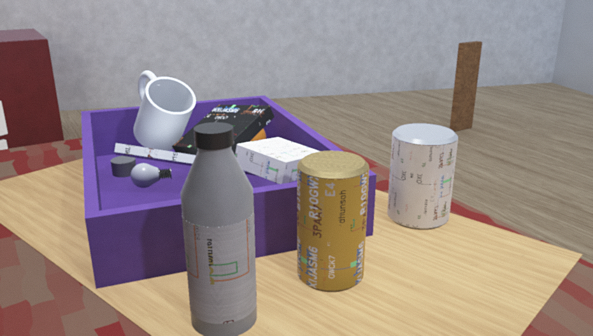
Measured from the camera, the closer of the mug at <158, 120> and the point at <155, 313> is the point at <155, 313>.
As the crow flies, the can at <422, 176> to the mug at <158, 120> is 0.349 meters.
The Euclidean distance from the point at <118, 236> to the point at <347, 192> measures 0.220 meters.
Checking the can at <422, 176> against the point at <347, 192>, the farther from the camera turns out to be the can at <422, 176>.
